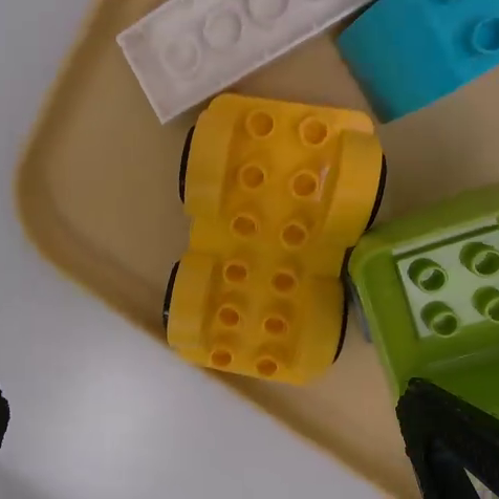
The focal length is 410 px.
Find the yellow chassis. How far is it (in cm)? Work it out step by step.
Position in the image: (268, 242)
Edges: (255, 378), (293, 103)
Size in pixels = √((293 − 255)² + (378 − 103)²) = 278 px
Actual size ≈ 9.3 cm
Depth = focal length × actual size ÷ size in pixels = 410 × 9.3 ÷ 278 = 13.7 cm
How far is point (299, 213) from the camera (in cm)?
13.0
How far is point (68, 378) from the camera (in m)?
0.19
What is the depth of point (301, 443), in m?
0.18
